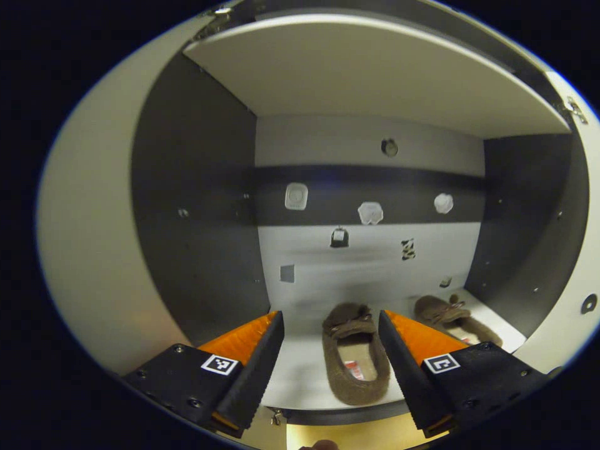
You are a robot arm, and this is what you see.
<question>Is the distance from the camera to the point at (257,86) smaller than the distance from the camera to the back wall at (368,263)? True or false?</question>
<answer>true</answer>
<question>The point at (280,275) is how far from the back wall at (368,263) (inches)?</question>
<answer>Roughly 6.8 in.</answer>
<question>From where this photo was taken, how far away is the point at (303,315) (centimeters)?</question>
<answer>Estimated at 37.8 cm.</answer>
